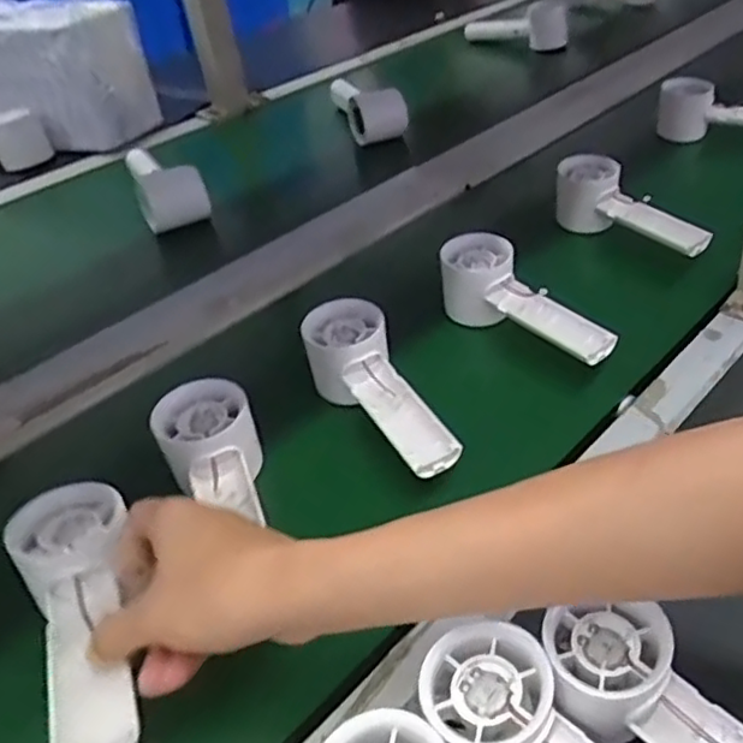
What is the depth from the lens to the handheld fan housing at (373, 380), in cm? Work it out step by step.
Opposite edges: (321, 304), (426, 479)
Physical size across the view: about 13.9 cm
Size in pixels = sqrt((426 - 321)^2 + (479 - 304)^2) = 204 px
Focal length: about 740 px
Depth = focal length * physical size / size in pixels = 740 * 13.9 / 204 = 50.4 cm
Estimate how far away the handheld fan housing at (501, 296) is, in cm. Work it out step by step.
Opposite edges: (442, 282), (618, 338)
Physical size across the view: about 14.4 cm
Size in pixels = sqrt((618 - 442)^2 + (338 - 282)^2) = 185 px
Depth = focal length * physical size / size in pixels = 740 * 14.4 / 185 = 57.6 cm
